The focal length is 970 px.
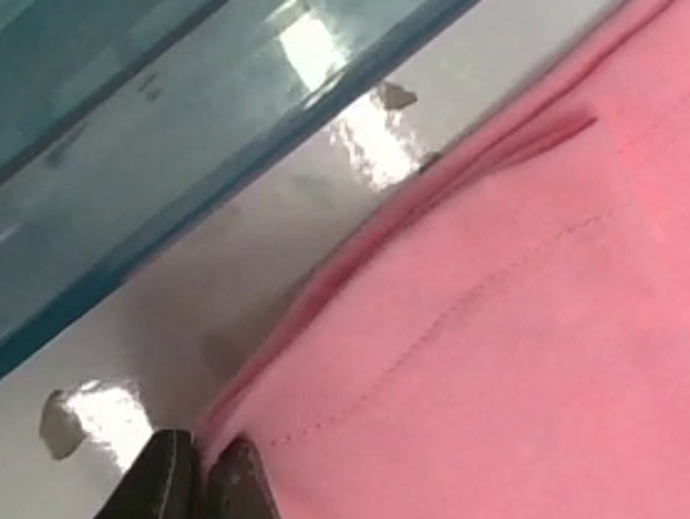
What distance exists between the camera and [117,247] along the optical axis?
0.17 metres

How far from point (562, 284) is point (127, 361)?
0.08 metres

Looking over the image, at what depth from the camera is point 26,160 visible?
15.7cm

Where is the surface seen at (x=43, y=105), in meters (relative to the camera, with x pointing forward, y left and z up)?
(0.156, 0.050, 0.025)

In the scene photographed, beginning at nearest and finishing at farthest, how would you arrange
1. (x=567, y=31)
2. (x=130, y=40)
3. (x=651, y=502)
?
1. (x=130, y=40)
2. (x=567, y=31)
3. (x=651, y=502)

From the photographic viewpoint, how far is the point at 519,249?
18.1 centimetres

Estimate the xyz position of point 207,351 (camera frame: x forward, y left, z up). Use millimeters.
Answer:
(175, 25, -17)

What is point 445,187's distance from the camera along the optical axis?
0.18m

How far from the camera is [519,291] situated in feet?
0.60

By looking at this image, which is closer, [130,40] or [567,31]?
[130,40]

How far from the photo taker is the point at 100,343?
17.0 cm

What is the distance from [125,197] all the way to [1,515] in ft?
0.21

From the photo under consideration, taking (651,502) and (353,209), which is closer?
(353,209)

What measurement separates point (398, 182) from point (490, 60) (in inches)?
1.04

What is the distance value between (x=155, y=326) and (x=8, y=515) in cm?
4.6

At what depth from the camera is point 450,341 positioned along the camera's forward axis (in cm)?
18.2

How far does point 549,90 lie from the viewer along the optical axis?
17.7 cm

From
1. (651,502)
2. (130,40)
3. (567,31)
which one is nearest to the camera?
(130,40)

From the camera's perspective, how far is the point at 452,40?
17.2 cm

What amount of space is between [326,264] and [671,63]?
71 millimetres

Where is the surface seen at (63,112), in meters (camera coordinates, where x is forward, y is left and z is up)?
(0.157, 0.047, 0.024)

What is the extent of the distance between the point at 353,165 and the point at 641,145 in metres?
0.05
